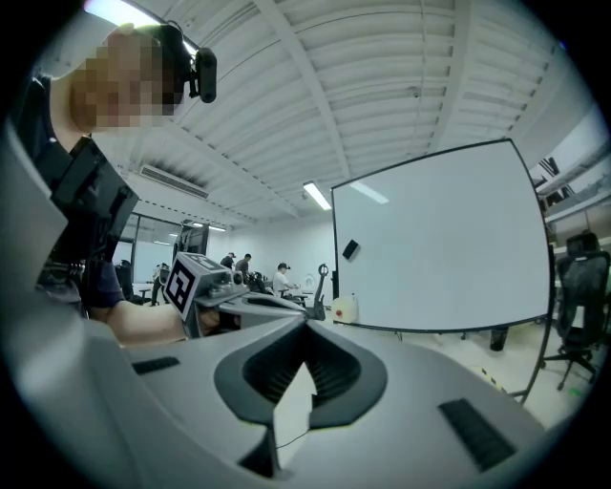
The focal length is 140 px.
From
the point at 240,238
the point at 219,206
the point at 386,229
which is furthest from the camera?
the point at 240,238

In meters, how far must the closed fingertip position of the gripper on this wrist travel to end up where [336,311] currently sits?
0.71

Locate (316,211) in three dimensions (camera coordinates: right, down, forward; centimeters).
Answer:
(34.2, -90.8, 417.5)

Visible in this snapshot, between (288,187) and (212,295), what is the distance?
322.8cm

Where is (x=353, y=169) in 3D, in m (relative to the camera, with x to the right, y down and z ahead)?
(0.918, -1.370, 2.465)

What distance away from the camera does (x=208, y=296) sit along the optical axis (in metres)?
0.16

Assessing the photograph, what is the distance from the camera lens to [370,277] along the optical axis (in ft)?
2.40

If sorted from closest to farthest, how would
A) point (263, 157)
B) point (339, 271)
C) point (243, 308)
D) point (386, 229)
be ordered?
point (243, 308) → point (386, 229) → point (339, 271) → point (263, 157)

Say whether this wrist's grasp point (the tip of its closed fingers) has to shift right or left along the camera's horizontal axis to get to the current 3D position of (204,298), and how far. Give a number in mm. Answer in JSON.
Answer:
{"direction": "left", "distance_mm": 117}

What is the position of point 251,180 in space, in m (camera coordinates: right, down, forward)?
(-1.053, -1.213, 2.626)

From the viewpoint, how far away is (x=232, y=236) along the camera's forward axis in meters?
5.34

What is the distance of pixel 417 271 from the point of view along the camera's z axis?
582 millimetres

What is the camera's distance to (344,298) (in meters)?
0.76

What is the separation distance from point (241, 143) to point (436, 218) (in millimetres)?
2394

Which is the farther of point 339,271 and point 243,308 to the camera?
point 339,271

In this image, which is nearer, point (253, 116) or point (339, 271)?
point (339, 271)

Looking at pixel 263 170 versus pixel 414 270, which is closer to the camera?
pixel 414 270

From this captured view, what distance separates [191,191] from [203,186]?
444 mm

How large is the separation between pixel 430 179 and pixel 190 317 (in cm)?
98.4

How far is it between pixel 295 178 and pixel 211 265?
288.1 centimetres

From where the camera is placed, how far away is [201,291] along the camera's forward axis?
0.15 metres

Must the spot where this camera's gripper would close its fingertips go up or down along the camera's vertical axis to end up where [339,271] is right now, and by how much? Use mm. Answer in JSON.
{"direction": "down", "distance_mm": 128}

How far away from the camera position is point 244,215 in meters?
4.59

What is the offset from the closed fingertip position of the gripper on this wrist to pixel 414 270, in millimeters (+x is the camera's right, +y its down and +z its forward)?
(538, 85, 484)

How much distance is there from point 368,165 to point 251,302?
113.27 inches

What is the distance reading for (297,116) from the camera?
1.43 meters

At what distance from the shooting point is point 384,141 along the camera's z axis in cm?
174.2
